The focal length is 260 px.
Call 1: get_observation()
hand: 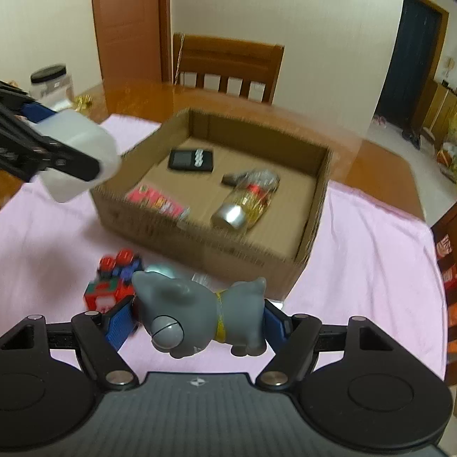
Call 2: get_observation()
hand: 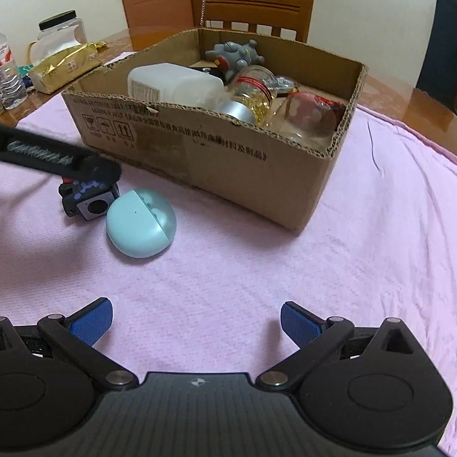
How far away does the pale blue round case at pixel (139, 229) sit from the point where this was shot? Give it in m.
Maybe 0.177 m.
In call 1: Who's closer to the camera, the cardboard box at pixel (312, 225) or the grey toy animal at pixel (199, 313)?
It's the grey toy animal.
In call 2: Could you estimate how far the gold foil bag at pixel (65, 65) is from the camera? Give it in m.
That's 0.365 m.
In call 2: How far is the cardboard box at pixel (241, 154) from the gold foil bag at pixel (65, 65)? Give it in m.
Best guess: 0.449 m.
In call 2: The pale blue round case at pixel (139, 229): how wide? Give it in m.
Somewhere near 0.050 m.
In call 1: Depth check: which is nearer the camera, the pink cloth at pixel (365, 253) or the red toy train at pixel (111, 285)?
The red toy train is closest.
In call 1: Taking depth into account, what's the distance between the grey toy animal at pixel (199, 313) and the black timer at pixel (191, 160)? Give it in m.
Roughly 0.320 m in a straight line.
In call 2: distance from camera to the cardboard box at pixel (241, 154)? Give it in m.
The camera is 0.153 m from the cardboard box at pixel (241, 154).
